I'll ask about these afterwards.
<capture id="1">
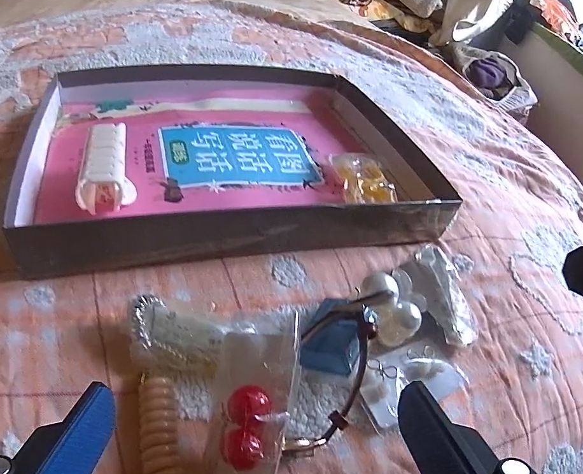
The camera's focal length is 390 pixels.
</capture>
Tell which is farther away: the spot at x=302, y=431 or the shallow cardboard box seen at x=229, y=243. The shallow cardboard box seen at x=229, y=243
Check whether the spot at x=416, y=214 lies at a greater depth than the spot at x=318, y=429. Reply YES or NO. YES
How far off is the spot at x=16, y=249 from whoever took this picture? ~6.7 in
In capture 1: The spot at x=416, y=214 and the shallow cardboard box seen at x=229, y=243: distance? ~5.2 in
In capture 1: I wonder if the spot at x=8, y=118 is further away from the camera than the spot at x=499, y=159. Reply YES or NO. NO
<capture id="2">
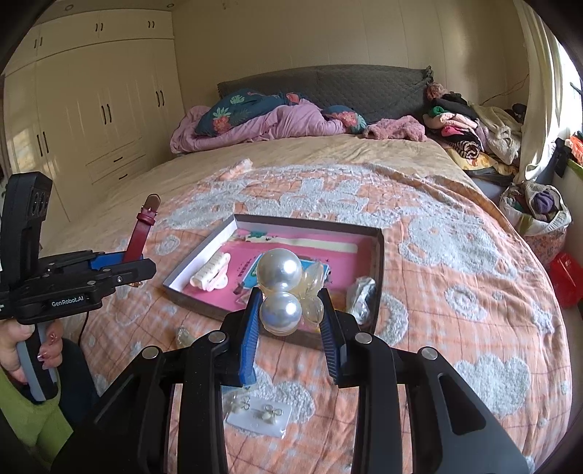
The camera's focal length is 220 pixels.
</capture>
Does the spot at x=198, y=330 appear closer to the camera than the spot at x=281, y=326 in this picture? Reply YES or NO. NO
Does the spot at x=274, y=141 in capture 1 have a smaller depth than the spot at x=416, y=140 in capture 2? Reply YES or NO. YES
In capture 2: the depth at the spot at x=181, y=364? ~2.6 in
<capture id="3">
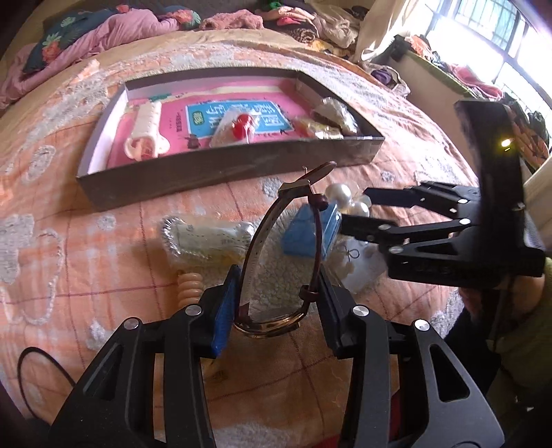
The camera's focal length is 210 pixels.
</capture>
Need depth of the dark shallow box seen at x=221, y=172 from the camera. ~6.5 in
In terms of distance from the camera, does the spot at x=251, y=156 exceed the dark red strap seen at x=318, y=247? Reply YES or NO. YES
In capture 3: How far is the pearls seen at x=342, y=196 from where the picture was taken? ~6.4 in
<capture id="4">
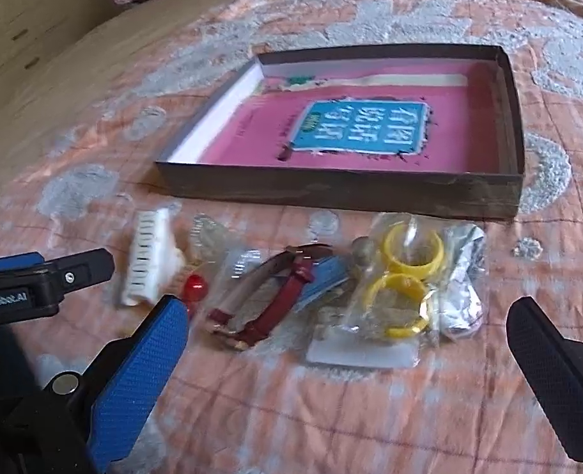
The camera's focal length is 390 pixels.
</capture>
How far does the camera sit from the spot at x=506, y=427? ~6.5 in
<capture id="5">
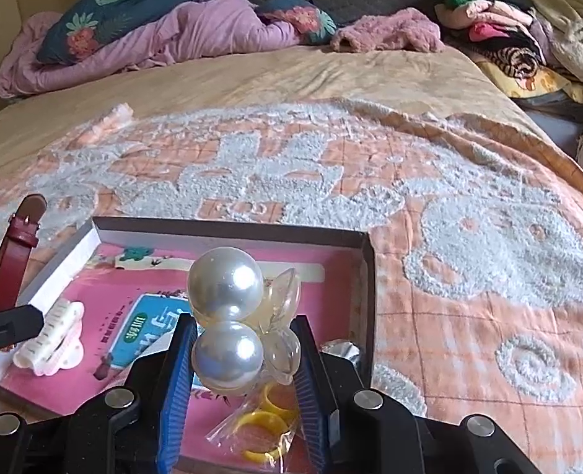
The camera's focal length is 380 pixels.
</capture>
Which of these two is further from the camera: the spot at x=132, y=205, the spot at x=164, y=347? The spot at x=132, y=205
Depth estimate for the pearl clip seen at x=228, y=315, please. ~4.3 in
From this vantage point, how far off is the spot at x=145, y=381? ~3.4 in
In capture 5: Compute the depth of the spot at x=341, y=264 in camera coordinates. ~14.2 in
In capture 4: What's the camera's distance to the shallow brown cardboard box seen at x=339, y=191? ~11.1 in
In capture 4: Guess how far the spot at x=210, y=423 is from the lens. ~8.8 in
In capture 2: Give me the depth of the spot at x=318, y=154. ~37.9 in
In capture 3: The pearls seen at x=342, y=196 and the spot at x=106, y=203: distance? ~7.6 in
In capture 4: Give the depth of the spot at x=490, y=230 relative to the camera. ~9.7 in
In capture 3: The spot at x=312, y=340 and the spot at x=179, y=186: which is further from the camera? The spot at x=179, y=186
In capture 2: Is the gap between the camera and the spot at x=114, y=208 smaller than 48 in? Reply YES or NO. YES
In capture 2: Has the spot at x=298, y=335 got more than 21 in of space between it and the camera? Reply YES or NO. NO
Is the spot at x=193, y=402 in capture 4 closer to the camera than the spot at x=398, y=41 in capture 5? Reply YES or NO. YES
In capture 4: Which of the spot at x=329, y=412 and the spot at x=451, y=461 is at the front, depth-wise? The spot at x=451, y=461
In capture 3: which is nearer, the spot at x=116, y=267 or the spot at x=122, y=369 The spot at x=122, y=369
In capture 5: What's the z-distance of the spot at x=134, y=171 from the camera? ~21.8 in
